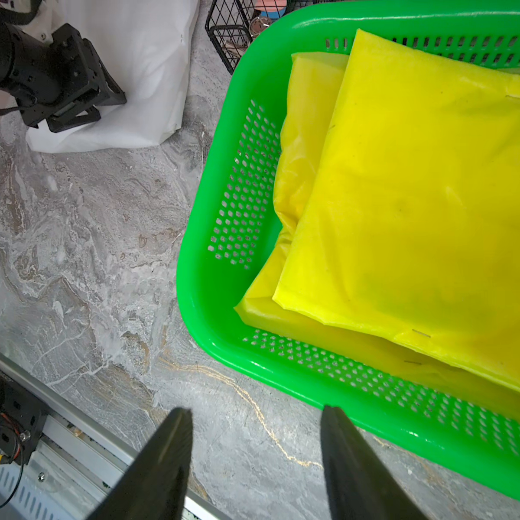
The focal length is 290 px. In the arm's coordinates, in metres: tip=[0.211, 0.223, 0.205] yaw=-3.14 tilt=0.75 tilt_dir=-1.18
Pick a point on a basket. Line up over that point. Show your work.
Basket: pixel (236, 232)
Going straight down, the gripper lands at: (315, 376)
Offset right in the image ≈ -0.074 m
Offset up in the image ≈ 0.105 m
Image right, in the arm's axes = (cos(yaw), sin(yaw)) = (cos(-3.14), sin(-3.14)) = (-1.000, -0.002)
Image up, in the arm's axes = (-sin(yaw), cos(yaw)) = (0.002, -1.000)
Move = offset right × image right + offset up × image up = -0.074 × (-1.000, -0.002) + 0.105 × (0.002, -1.000) = (0.074, -0.105) m
Target = tip + move = (0.211, 0.223) + (0.074, -0.105) = (0.285, 0.118) m
Length of the move = √(0.074² + (-0.105)²) = 0.128 m
Lined up before moving (within 0.02 m)? 0.128 ≥ 0.02, so no
